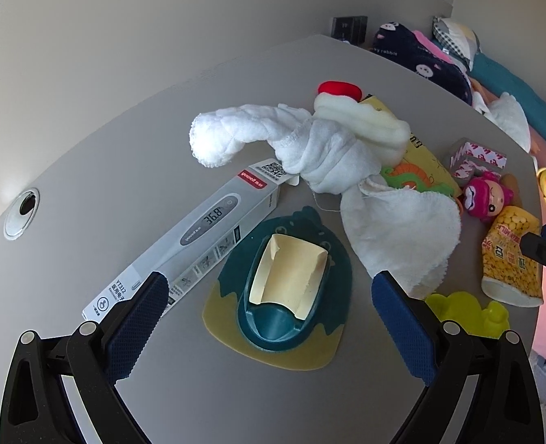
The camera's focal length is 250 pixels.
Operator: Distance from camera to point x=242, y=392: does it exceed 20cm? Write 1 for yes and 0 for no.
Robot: 0
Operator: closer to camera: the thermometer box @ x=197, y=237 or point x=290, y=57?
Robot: the thermometer box @ x=197, y=237
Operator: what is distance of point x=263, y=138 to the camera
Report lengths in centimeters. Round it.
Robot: ~14cm
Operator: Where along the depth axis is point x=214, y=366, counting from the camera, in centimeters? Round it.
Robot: ~12cm
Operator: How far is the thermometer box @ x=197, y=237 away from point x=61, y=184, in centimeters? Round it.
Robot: ~18cm
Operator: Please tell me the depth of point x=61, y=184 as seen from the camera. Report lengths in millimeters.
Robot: ~178mm
